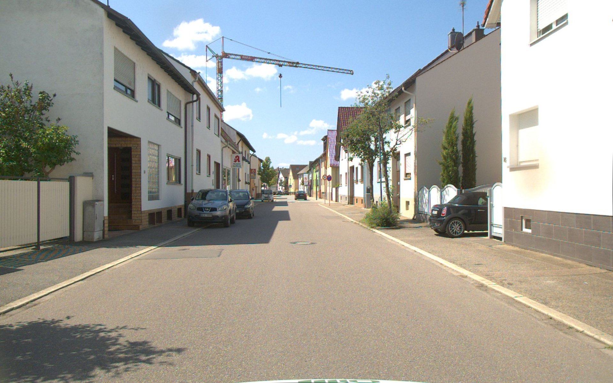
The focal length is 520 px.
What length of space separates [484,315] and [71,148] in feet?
42.3

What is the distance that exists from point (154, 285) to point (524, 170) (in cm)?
933

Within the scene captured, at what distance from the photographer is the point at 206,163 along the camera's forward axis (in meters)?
32.4

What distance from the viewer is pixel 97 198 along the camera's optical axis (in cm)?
1552

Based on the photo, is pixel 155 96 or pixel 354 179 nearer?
pixel 155 96

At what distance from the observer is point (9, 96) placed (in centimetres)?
1428

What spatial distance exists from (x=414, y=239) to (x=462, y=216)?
2.15 meters

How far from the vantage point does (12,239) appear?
457 inches

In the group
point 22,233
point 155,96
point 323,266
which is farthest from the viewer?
point 155,96

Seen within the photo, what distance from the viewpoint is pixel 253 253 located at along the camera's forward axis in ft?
40.1

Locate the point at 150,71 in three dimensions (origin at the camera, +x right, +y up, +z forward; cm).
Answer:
(-641, 445, 2057)

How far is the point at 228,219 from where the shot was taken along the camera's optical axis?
22217 millimetres

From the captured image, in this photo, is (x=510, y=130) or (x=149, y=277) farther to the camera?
(x=510, y=130)

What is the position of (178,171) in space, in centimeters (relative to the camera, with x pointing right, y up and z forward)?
(-680, 83, 2640)

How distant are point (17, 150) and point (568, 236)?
14.2 m

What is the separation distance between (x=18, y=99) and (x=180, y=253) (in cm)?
668

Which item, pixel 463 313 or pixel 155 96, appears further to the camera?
pixel 155 96

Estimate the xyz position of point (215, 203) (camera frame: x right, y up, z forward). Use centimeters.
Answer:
(-413, -60, 2213)

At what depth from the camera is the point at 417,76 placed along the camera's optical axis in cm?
2567

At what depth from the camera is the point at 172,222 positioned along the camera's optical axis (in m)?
23.6

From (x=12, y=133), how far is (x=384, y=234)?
1191 cm

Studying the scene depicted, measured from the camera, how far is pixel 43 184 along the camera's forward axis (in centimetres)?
1294

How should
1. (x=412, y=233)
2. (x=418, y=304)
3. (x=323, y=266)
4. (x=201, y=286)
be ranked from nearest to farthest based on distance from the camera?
(x=418, y=304) < (x=201, y=286) < (x=323, y=266) < (x=412, y=233)
